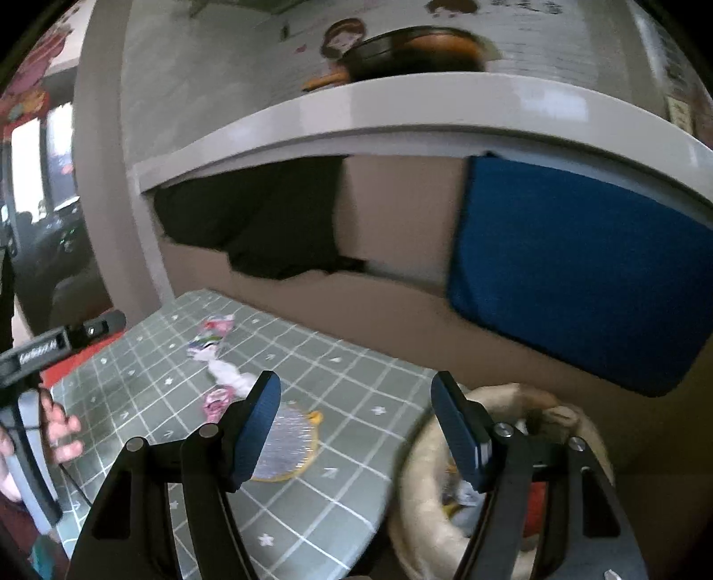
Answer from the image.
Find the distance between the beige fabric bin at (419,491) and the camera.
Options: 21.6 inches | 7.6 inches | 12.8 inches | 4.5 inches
7.6 inches
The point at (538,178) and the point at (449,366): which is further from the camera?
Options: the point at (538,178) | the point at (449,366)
the point at (449,366)
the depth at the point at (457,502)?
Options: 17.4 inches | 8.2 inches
8.2 inches
